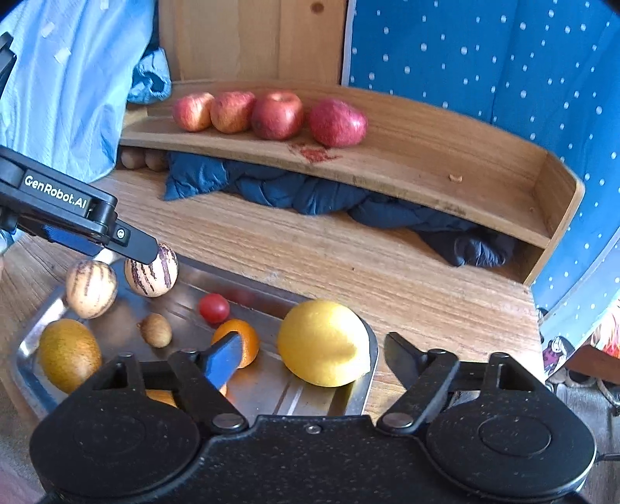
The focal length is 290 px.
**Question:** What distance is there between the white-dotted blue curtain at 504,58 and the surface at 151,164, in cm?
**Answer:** 51.5 cm

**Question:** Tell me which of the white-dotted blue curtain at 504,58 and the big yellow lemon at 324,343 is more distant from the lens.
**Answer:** the white-dotted blue curtain

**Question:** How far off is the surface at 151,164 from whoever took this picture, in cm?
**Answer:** 39.1 cm

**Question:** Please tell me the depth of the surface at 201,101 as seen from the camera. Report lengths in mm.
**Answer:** 327 mm

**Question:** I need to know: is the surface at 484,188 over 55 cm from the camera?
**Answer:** no

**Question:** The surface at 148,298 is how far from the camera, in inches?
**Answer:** 9.1 in

